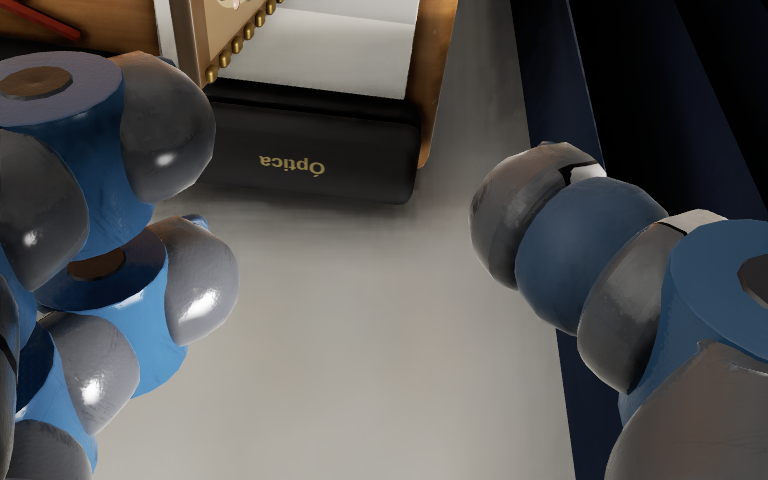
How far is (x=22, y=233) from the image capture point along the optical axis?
7.7 centimetres

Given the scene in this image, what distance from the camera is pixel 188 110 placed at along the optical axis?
93 mm

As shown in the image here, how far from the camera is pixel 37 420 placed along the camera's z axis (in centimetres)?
8.6

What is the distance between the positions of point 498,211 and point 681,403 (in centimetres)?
4.0

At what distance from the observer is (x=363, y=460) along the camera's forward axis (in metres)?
0.34

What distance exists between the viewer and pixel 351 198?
1.393 feet

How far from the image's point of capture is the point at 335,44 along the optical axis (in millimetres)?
373

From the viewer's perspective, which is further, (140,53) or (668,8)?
(668,8)

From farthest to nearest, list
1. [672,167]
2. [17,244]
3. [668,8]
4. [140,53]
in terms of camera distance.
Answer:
[668,8] → [672,167] → [140,53] → [17,244]

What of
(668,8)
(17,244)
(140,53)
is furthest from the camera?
(668,8)

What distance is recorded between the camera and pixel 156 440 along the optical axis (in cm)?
33.3

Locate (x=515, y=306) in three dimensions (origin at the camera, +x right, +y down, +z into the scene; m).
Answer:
(0.080, 0.040, 0.410)

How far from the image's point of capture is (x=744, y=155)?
378 millimetres

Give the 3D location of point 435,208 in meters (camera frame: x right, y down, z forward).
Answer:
(0.035, -0.021, 0.459)

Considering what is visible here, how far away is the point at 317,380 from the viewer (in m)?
0.36

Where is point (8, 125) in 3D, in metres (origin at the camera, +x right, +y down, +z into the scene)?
(-0.044, -0.013, 0.079)

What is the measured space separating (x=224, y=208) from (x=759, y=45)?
335mm

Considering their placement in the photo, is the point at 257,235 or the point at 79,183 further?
the point at 257,235

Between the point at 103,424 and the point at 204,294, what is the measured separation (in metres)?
0.02

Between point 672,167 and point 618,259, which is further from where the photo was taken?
point 672,167

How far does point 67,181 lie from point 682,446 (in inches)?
2.89

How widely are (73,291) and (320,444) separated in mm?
258

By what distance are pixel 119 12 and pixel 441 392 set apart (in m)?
0.28
